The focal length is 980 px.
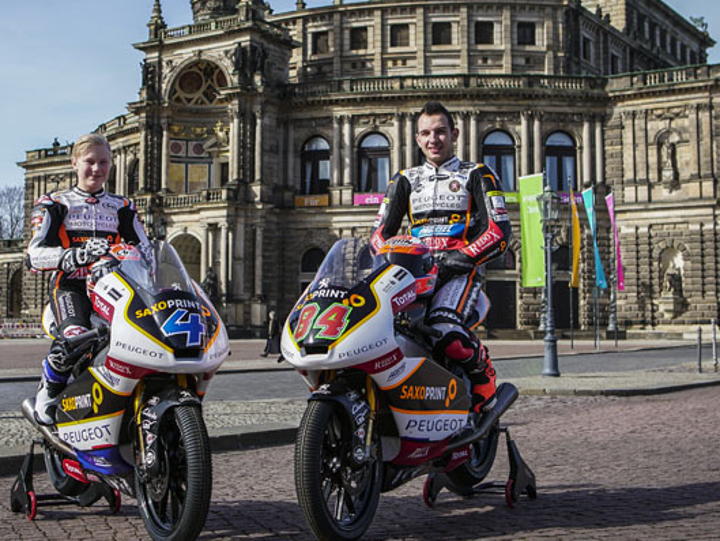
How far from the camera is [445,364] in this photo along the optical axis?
5.63 m

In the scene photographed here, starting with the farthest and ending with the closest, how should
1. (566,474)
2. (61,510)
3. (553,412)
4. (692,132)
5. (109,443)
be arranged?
(692,132)
(553,412)
(566,474)
(61,510)
(109,443)

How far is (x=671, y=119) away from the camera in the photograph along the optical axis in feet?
153

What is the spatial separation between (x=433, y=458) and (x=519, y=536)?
61cm

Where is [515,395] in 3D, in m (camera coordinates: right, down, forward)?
(1.00, 0.80, 6.25)

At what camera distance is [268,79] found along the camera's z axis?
165 feet

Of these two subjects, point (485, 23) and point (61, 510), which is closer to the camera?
point (61, 510)

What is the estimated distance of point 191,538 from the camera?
4.67 meters

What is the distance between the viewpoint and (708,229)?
4528 centimetres

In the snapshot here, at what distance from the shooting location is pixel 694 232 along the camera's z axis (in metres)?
45.5

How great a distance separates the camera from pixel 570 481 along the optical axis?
6859 millimetres

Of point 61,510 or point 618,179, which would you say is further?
point 618,179

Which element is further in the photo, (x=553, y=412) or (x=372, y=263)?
(x=553, y=412)

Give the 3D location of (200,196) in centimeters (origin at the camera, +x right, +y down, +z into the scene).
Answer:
(-802, -372, 4975)

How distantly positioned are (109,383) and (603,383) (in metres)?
12.3

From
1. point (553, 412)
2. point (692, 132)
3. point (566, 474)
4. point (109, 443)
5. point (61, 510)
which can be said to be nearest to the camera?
point (109, 443)

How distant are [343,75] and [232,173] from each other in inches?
368

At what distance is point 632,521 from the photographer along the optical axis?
5.38 m

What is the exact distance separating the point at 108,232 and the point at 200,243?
1728 inches

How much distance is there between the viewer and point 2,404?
43.4 ft

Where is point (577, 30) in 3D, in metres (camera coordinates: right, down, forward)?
(11.84, -13.04, 52.29)

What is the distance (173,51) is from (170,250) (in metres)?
48.7

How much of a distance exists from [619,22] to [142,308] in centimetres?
5779
